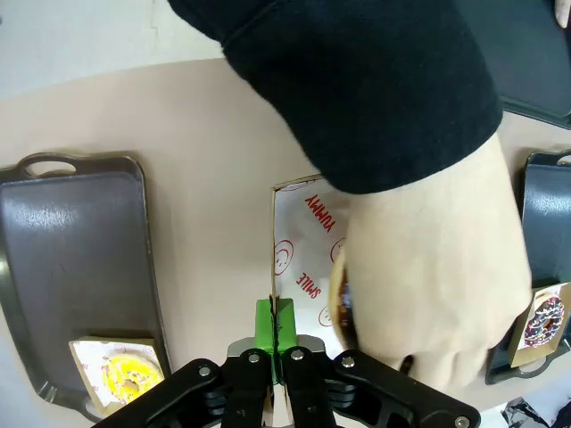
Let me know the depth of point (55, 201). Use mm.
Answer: 341 mm.
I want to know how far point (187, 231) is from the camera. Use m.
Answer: 0.362 m.
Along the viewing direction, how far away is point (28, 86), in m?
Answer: 0.309 m.
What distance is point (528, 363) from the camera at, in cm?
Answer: 44.2 cm.
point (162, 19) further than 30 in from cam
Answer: No.
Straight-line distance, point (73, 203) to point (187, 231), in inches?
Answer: 6.1 in.
